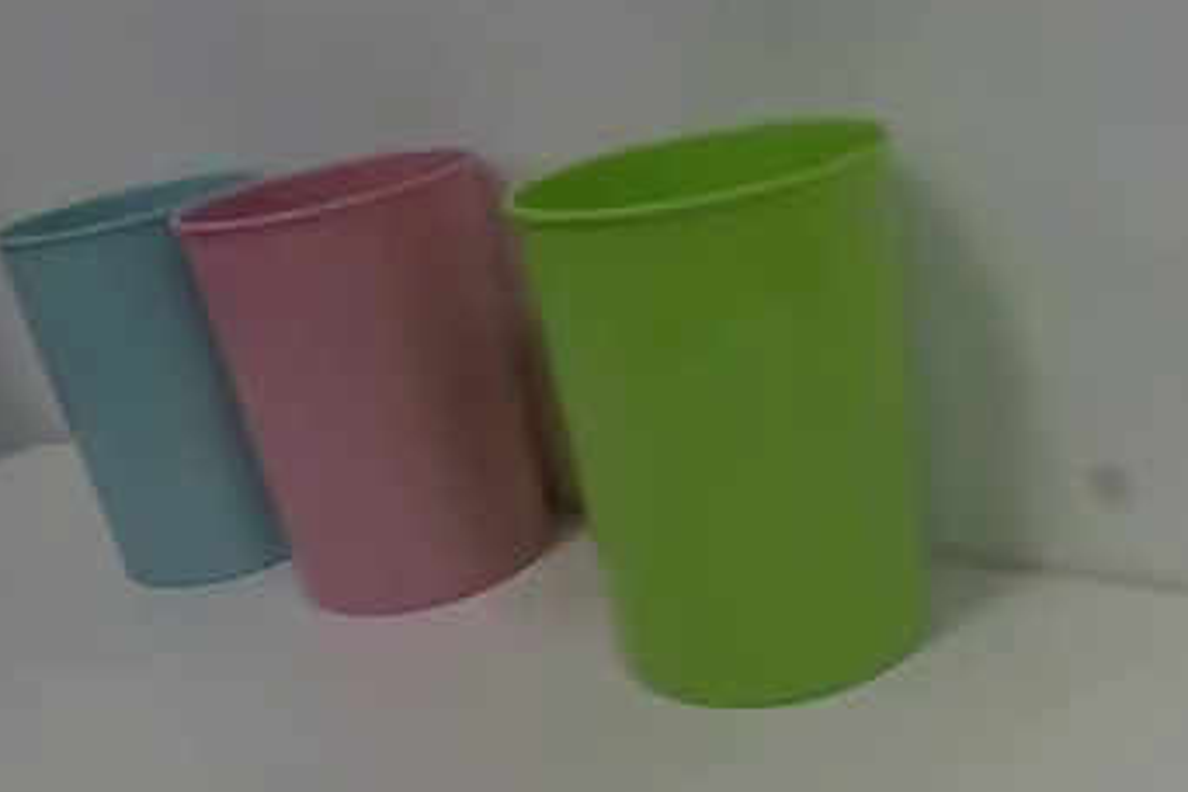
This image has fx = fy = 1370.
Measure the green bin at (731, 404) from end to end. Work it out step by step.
True size ≈ 25.3 cm
Edges: (693, 138), (793, 703)
Apparent size = √((793 − 693)² + (703 − 138)²) = 574 px
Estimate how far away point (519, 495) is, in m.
0.75
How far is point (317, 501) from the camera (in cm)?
70.8
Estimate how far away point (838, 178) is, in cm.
48.8
